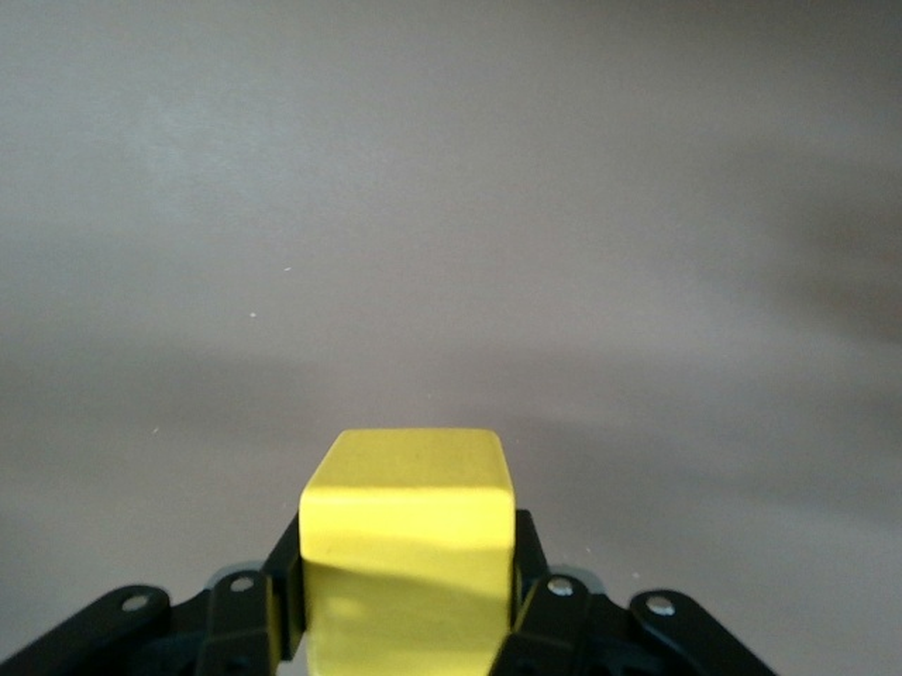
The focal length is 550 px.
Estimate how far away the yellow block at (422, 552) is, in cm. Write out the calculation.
True size ≈ 5.0 cm
Edges: (302, 552), (512, 552)
Size in pixels = 512 - 302 = 210 px
Distance from the camera = focal length * true size / size in pixels = 550 * 5.0 / 210 = 13.1 cm
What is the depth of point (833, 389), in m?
0.34
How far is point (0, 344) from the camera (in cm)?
32.3
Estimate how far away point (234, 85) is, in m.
0.30
